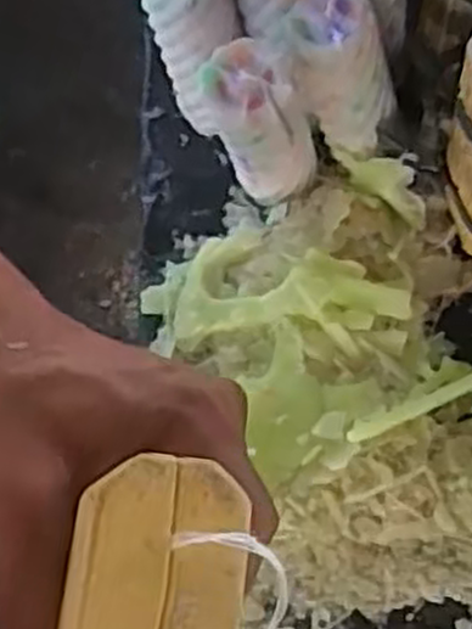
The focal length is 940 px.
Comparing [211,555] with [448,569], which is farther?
[448,569]

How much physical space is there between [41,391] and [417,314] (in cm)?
34.6

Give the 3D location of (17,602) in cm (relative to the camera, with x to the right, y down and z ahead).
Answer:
(-6.8, 9.1, 30.3)

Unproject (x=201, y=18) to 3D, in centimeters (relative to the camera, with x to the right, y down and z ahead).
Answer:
(-1.9, -17.4, 56.8)

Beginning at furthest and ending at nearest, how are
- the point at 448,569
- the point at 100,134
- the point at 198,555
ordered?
the point at 100,134, the point at 448,569, the point at 198,555

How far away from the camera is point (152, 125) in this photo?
0.703 meters

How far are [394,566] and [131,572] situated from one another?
1.097ft

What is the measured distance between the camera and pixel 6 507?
30.1 centimetres

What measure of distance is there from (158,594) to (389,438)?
33.5cm

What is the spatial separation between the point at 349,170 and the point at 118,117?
1.153 metres

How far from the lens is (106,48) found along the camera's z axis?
5.864 ft

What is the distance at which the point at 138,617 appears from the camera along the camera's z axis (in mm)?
250

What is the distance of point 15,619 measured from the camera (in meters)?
0.303

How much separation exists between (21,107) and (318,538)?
143.5 centimetres

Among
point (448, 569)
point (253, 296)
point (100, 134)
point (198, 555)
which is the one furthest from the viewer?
point (100, 134)

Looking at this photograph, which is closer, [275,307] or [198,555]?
[198,555]

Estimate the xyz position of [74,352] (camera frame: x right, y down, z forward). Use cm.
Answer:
(-5.3, 1.3, 32.7)

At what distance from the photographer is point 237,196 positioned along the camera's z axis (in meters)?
0.662

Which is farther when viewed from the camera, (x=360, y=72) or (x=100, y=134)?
(x=100, y=134)

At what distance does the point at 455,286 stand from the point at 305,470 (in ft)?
0.525

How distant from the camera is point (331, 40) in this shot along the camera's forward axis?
21.55 inches

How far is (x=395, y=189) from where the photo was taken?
61.5cm

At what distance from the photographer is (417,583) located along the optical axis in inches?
21.59
